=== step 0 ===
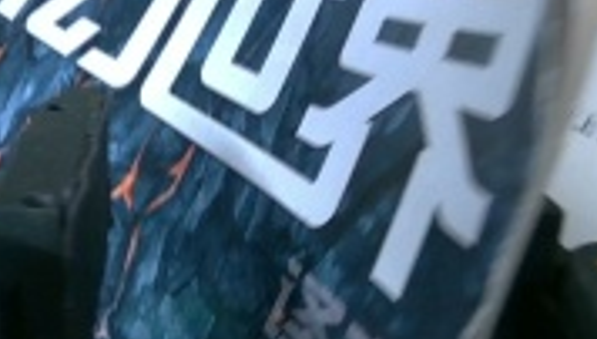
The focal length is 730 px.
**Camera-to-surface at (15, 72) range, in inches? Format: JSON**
{"estimate_in": 6.1}

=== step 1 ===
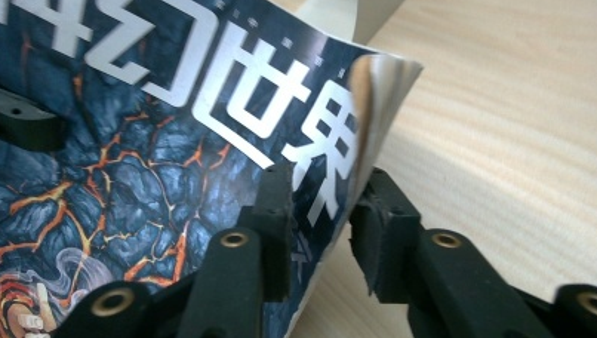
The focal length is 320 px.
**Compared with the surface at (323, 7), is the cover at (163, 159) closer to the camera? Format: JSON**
{"estimate": true}

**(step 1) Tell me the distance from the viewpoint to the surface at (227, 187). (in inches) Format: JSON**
{"estimate_in": 5.6}

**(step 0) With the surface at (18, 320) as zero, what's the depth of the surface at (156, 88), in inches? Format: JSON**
{"estimate_in": 2.3}

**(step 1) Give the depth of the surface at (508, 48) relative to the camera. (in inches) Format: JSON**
{"estimate_in": 8.5}

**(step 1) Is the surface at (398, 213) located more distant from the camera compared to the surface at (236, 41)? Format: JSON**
{"estimate": false}

